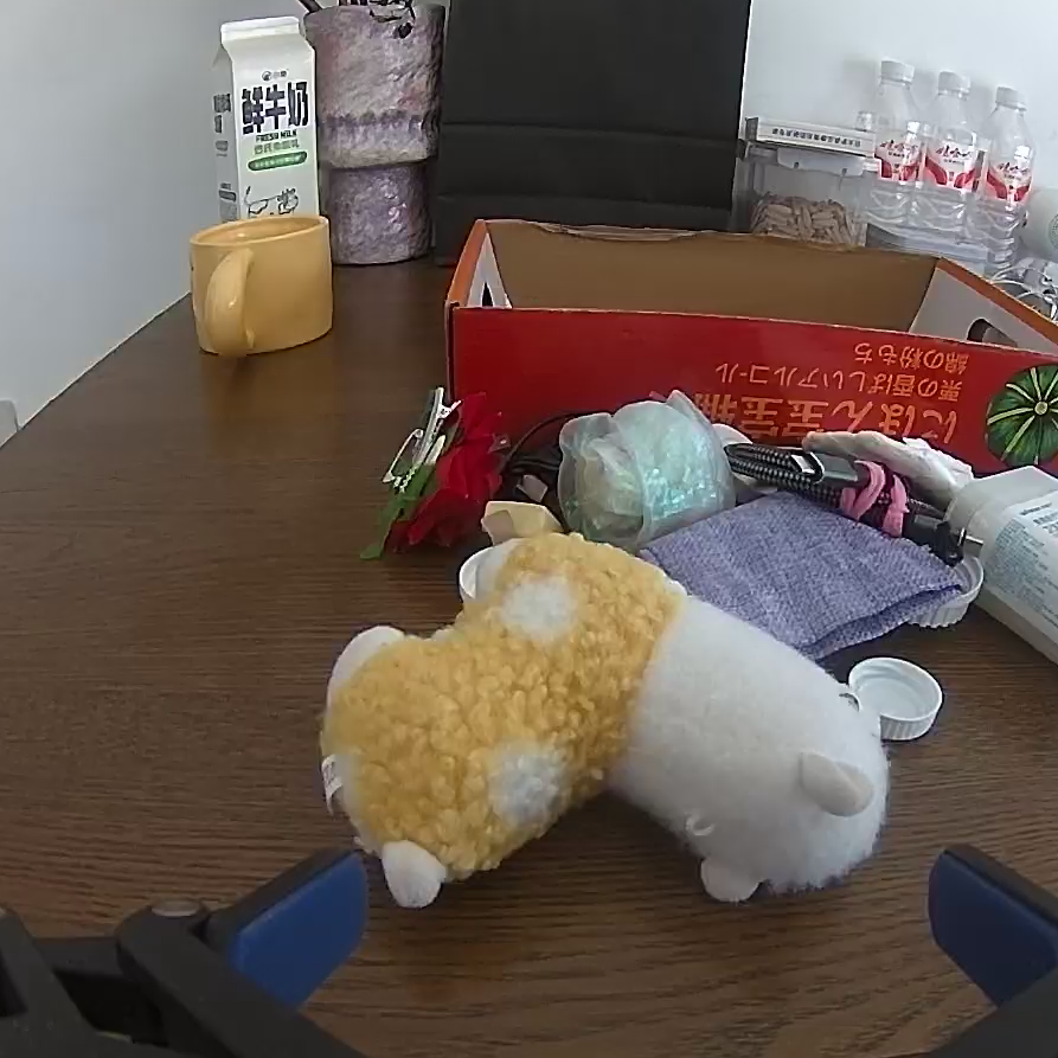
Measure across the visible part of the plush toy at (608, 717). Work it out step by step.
Physical size: about 12.5 cm
Edge pixels: (323, 722), (862, 714)
Size in the image = sqrt((862 - 323)^2 + (722 - 714)^2) = 539 px
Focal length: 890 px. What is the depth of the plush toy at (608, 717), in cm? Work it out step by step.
Depth = focal length * physical size / size in the image = 890 * 12.5 / 539 = 20.6 cm
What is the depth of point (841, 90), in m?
0.74
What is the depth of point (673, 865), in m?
0.22
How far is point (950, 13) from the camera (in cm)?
68.9
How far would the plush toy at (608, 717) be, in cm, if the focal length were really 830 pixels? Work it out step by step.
Depth = focal length * physical size / size in the image = 830 * 12.5 / 539 = 19.2 cm
